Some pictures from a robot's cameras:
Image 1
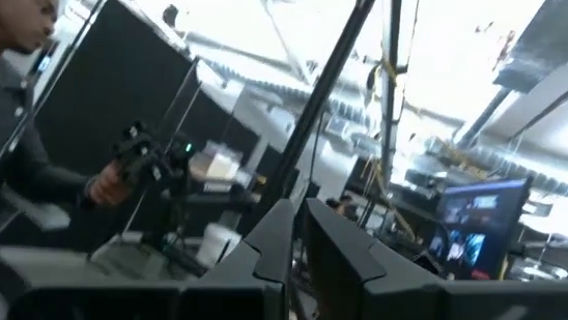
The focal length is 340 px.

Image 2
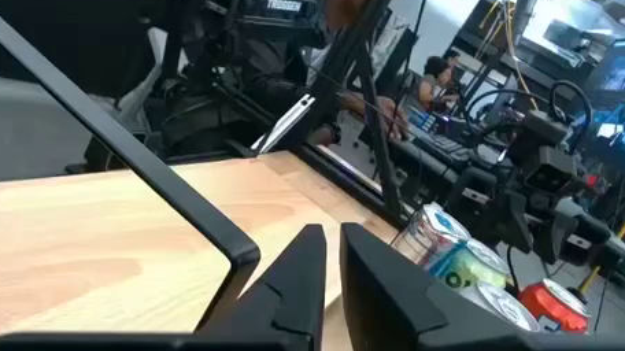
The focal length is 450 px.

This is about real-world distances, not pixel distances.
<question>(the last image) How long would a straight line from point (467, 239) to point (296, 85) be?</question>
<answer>approximately 0.51 m</answer>
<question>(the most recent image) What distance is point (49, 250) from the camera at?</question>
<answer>approximately 0.27 m</answer>
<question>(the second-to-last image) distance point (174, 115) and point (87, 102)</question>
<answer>approximately 0.77 m</answer>
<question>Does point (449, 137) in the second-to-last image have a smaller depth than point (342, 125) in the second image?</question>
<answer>no</answer>
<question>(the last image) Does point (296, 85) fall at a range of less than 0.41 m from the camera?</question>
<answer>no</answer>
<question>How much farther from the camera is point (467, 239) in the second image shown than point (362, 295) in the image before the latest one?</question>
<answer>0.35 m</answer>
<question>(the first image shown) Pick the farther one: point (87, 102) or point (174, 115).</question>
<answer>point (174, 115)</answer>
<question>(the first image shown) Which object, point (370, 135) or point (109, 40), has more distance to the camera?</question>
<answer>point (370, 135)</answer>
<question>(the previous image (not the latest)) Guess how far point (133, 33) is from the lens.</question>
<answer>approximately 2.38 m</answer>
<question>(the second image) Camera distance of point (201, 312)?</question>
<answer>approximately 0.29 m</answer>
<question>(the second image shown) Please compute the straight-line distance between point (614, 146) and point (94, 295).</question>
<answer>approximately 1.27 m</answer>
